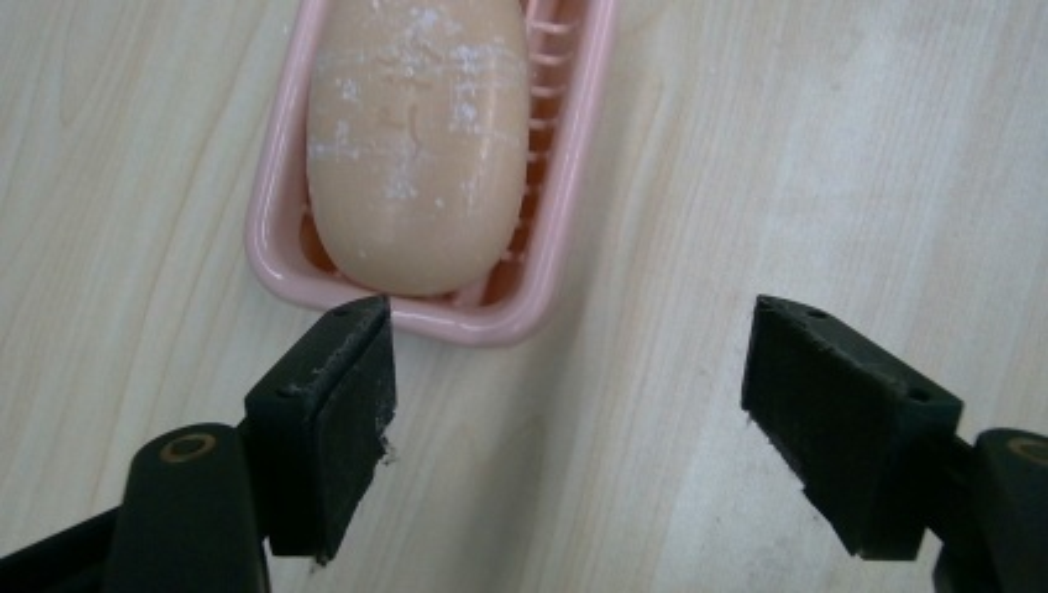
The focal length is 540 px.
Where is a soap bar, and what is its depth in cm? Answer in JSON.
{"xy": [421, 100], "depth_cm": 12.7}
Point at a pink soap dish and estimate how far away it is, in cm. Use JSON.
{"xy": [485, 315], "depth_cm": 13.7}
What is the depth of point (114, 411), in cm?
17.7
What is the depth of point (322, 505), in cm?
6.9
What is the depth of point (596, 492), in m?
0.166
